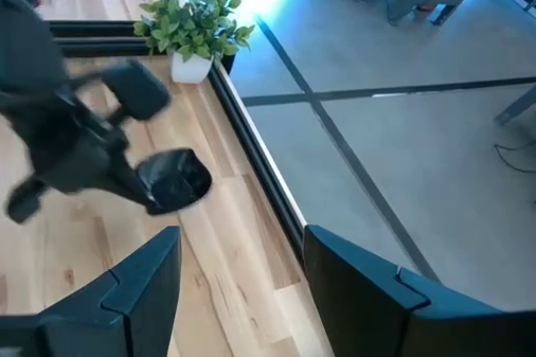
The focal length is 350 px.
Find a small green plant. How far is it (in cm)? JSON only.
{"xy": [190, 28], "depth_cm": 48.7}
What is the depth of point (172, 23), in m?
0.486
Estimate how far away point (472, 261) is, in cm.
166.9
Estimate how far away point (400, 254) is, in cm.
159.3
